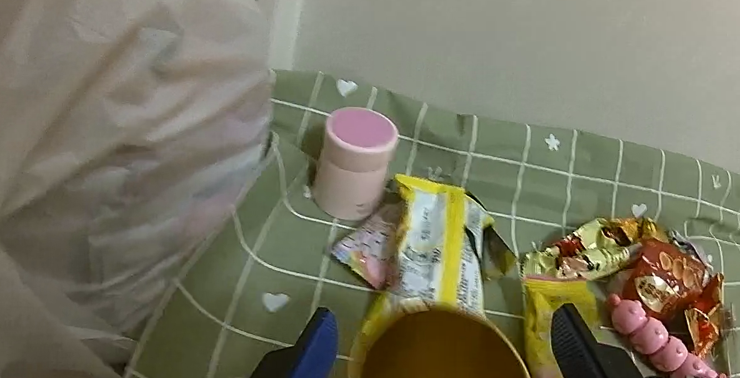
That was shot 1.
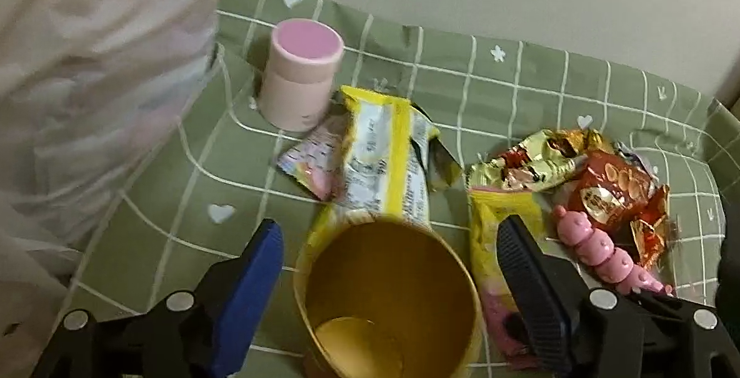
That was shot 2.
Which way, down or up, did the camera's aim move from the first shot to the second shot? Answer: Down
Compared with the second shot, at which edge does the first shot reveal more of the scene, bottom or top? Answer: Top
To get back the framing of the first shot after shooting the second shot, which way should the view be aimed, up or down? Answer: Up
